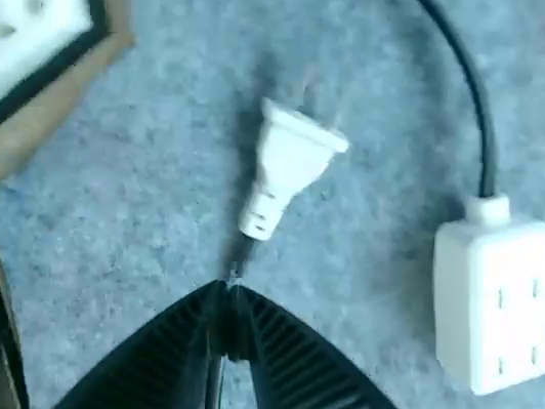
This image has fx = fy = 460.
| the loose white two-prong plug at (290,162) depth value | 13 cm |
| farther from lens, point (404,369) or point (204,175) | Point (404,369) |
| the white outlet block at (495,298) distance from lens | 13 cm |
| point (469,295) z distance from camera | 13 cm |
| 3D dist the loose white two-prong plug at (290,162) to point (515,321) | 8 cm |
| point (404,360) depth value | 15 cm |
| point (227,240) depth (from camera) | 14 cm |
